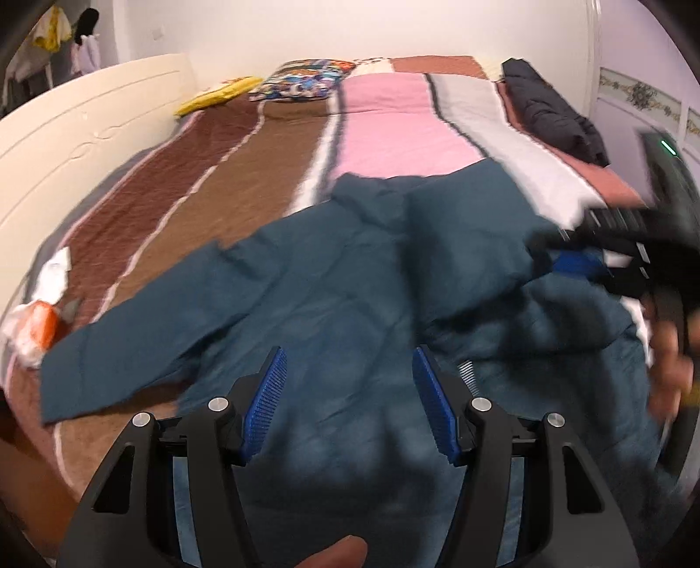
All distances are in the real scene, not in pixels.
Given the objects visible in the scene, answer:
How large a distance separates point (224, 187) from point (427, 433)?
535mm

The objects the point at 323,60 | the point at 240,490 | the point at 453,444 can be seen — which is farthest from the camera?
the point at 323,60

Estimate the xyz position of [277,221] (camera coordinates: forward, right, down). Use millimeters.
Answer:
(329, -88, -85)

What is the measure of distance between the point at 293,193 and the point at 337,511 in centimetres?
43.4

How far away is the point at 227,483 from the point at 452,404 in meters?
0.069

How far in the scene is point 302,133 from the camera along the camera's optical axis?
0.691 m

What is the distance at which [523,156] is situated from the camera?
51.6cm

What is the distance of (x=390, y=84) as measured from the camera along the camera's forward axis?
81.0 centimetres

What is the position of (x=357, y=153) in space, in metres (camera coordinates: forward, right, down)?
(0.523, 0.024, -0.289)

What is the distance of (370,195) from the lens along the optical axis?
0.335 meters

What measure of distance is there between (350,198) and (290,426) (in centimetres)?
27.6

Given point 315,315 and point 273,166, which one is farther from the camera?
point 273,166

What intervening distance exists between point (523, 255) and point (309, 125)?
79.6 centimetres

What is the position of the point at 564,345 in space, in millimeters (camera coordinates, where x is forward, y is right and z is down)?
(179, 196, 51)

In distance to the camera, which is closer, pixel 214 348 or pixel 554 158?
pixel 214 348

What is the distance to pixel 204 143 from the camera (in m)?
0.740

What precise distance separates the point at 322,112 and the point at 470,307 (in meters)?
0.940

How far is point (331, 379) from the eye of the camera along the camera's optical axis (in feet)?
0.638

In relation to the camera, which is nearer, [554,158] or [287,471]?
[287,471]

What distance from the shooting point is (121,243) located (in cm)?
39.1

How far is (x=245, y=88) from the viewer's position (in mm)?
932

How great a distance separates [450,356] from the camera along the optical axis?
0.670 ft

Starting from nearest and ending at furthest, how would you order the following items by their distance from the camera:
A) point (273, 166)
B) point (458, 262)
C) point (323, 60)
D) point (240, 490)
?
point (240, 490) → point (458, 262) → point (273, 166) → point (323, 60)
